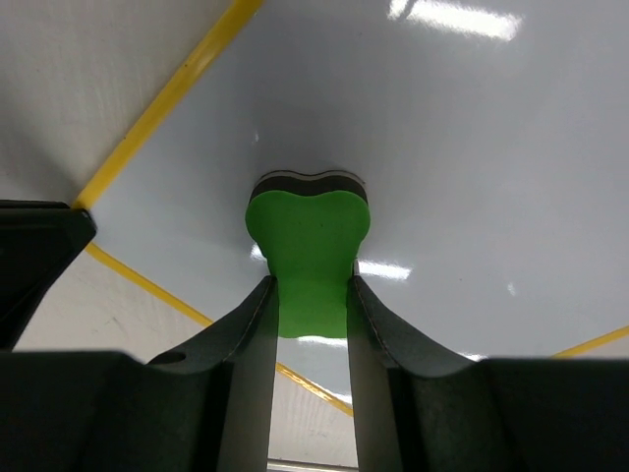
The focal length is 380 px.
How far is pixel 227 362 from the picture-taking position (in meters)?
0.070

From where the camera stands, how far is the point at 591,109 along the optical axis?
12.7 centimetres

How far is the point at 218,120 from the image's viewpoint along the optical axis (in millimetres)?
131

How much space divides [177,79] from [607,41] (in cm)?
13.3

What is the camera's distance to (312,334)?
0.550 ft

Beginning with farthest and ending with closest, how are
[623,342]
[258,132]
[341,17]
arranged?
[623,342] > [258,132] > [341,17]

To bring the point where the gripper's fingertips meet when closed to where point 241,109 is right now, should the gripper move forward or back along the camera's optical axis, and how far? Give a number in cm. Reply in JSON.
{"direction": "back", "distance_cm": 2.0}

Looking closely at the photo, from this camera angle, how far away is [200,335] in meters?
0.090

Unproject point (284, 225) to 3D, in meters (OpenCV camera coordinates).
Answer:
(-0.010, -0.004, 0.143)

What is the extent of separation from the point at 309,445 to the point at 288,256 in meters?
0.186

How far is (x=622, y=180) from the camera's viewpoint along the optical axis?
0.466 feet

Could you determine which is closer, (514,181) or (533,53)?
(533,53)

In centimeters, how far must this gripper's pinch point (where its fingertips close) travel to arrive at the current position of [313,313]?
2.1

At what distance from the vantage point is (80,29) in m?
0.115

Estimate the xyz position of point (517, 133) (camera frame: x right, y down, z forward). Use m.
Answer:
(0.071, -0.036, 0.133)

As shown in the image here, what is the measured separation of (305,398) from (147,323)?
4.14 inches

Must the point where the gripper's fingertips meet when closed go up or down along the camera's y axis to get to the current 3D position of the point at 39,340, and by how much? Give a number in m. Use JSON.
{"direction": "down", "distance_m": 0.037}

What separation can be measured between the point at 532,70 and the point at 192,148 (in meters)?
0.116

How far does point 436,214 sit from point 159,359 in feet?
0.388

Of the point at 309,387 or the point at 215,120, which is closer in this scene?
the point at 215,120

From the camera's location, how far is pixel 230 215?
0.155 metres

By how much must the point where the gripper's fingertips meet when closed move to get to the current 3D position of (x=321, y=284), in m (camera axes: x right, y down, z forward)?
(0.005, 0.002, 0.009)

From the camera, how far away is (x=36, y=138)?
0.439ft

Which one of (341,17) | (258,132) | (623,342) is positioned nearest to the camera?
(341,17)

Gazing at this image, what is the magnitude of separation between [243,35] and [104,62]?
1.76 inches

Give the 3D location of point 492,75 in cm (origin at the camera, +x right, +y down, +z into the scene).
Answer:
(5.8, -5.2, 12.1)

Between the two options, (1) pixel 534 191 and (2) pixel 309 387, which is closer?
(1) pixel 534 191
